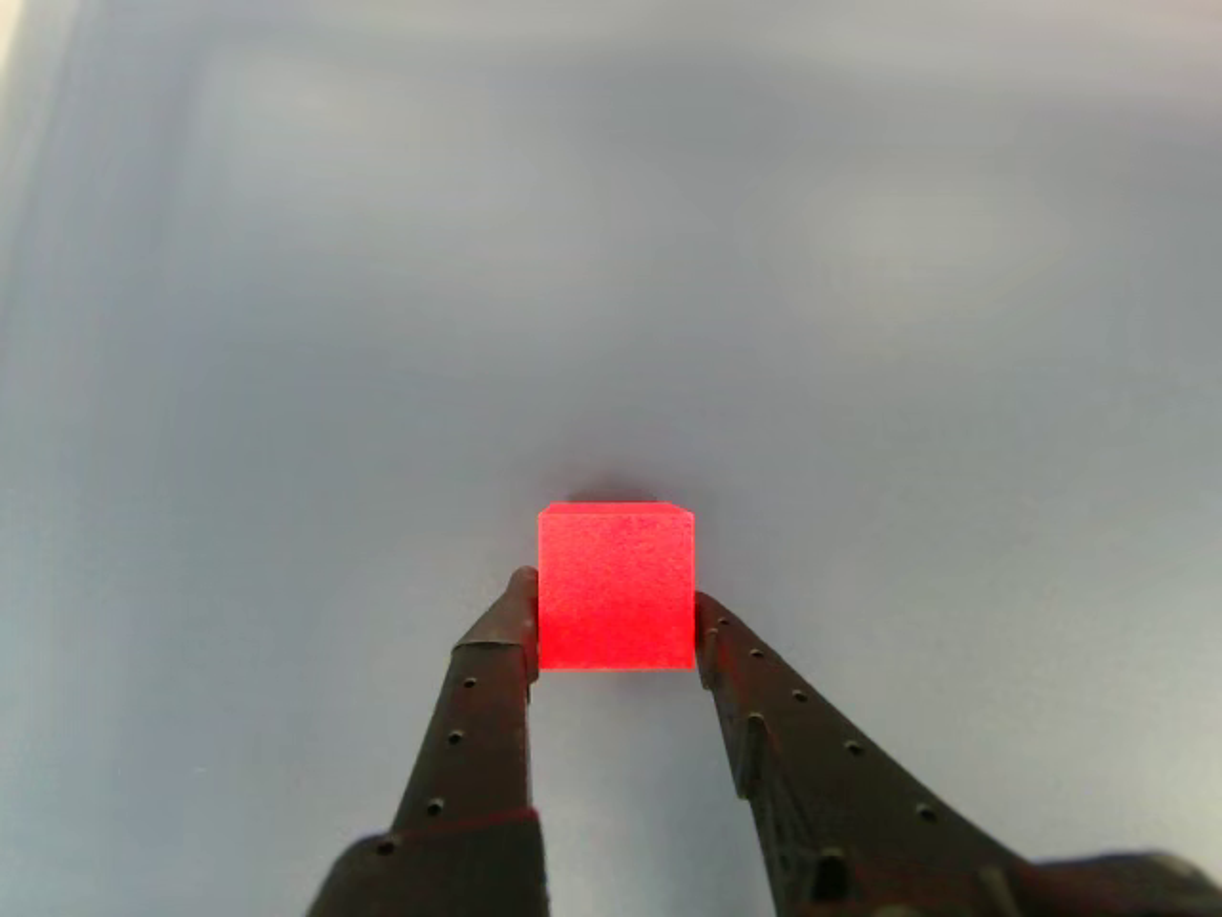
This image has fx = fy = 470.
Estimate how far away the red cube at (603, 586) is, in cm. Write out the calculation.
True span ≈ 3.8 cm
Endpoints: (539, 586), (695, 586)
Span in the image = 695 − 539 = 156 px
Depth = focal length × true span / span in the image = 470 × 3.8 / 156 = 11.4 cm
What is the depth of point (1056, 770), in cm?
14.8
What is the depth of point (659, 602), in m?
0.115
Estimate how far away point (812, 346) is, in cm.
15.0
